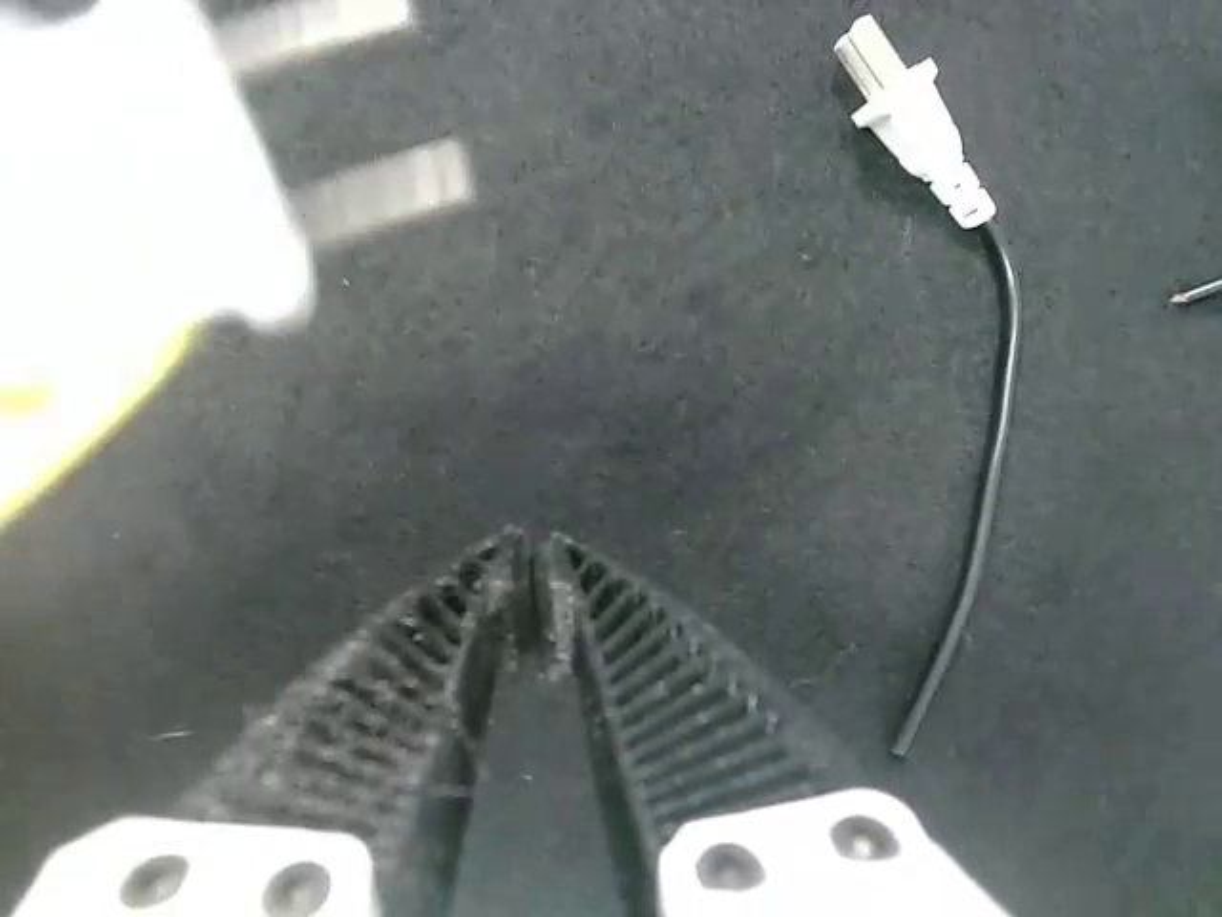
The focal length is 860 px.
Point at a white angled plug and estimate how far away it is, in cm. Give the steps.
Pixel: (905, 113)
Opposite edges: (840, 38), (975, 170)
Apparent size = √((975 - 840)² + (170 - 38)²) = 189 px
Real size ≈ 4.3 cm
Depth = focal length × real size / apparent size = 860 × 4.3 / 189 = 19.6 cm
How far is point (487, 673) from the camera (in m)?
0.106
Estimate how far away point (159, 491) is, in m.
0.186
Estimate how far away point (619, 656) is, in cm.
10.5
